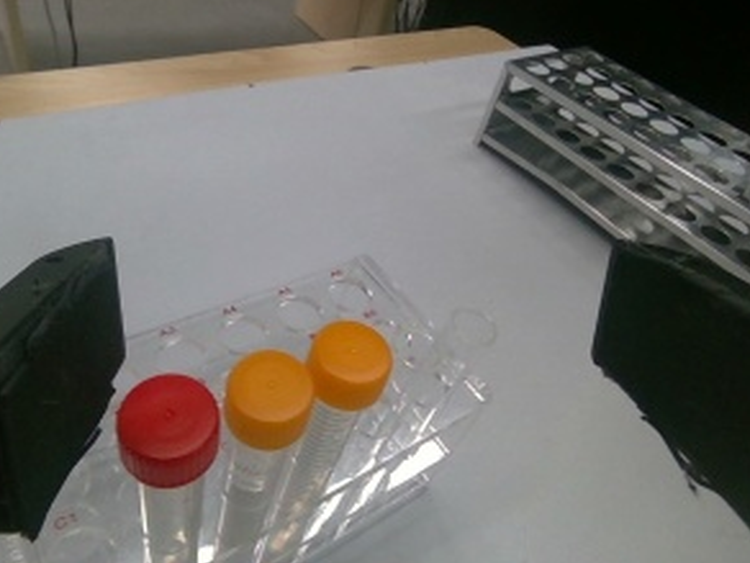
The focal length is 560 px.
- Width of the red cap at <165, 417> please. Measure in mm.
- To fit around the red cap at <165, 417>, the fingers should spread 19 mm.
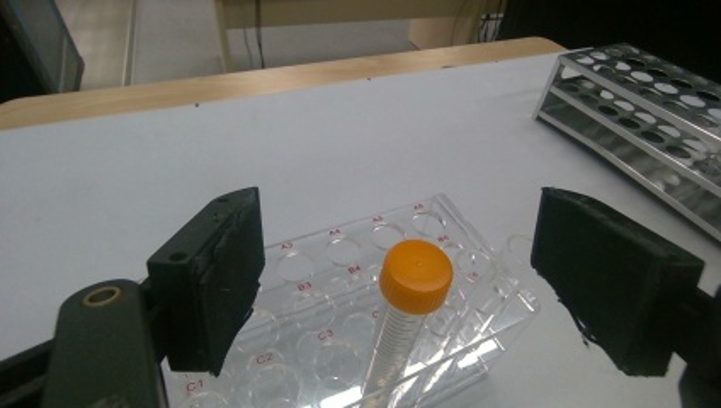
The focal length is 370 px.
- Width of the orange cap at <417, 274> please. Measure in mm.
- To fit around the orange cap at <417, 274>, the fingers should spread 20 mm.
